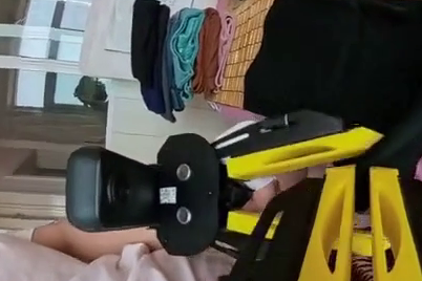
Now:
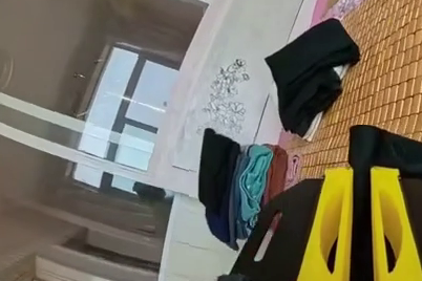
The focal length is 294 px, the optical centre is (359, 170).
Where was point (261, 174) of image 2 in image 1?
[193, 35]
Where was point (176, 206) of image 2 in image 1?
[113, 95]
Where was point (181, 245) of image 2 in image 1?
[121, 135]
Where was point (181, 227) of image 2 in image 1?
[119, 116]
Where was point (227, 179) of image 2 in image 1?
[158, 46]
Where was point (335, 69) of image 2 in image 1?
out of view
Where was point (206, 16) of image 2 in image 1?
out of view
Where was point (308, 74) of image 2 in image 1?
out of view
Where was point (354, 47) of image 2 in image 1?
out of view
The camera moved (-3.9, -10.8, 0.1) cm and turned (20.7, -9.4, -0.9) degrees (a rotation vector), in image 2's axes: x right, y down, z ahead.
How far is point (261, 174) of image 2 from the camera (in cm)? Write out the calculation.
In image 1: (193, 35)
Lens distortion: too large to triangulate
Depth ≈ 83.5 cm
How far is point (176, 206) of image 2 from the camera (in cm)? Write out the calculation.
In image 1: (113, 95)
Lens distortion: too large to triangulate
Depth ≈ 119.8 cm
